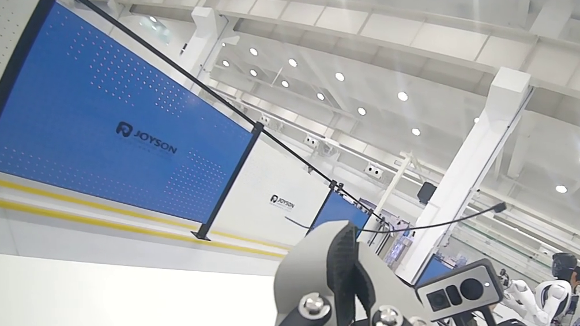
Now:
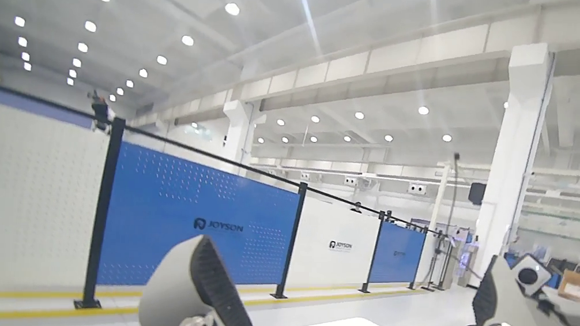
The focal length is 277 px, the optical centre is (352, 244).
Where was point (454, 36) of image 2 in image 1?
[453, 34]
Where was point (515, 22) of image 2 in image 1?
[511, 43]
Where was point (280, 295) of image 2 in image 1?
[202, 236]
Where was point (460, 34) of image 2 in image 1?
[459, 34]
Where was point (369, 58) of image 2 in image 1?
[366, 20]
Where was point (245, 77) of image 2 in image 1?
out of view
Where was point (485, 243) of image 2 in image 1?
[419, 241]
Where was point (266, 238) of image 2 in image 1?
[203, 170]
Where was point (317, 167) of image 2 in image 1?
[281, 114]
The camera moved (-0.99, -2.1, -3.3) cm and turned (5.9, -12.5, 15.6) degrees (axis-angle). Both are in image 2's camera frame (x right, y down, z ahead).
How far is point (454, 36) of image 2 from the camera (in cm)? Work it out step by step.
Match in image 1: (453, 34)
Lens distortion: too large to triangulate
Depth by eye ≈ 430.8 cm
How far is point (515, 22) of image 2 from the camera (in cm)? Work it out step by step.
Match in image 1: (511, 43)
Lens distortion: too large to triangulate
Depth by eye ≈ 394.7 cm
